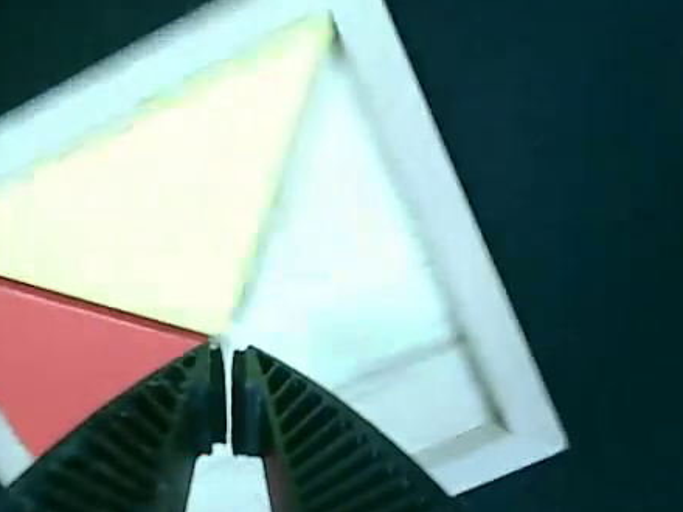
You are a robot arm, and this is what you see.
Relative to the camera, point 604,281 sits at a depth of 16.5 centimeters.
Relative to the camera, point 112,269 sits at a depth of 14.1 centimeters.
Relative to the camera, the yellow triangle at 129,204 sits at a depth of 13.8 centimeters.
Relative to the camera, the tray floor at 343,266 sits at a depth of 15.3 centimeters.
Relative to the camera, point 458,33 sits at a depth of 14.3 centimeters.
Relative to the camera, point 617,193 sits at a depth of 15.9 centimeters.
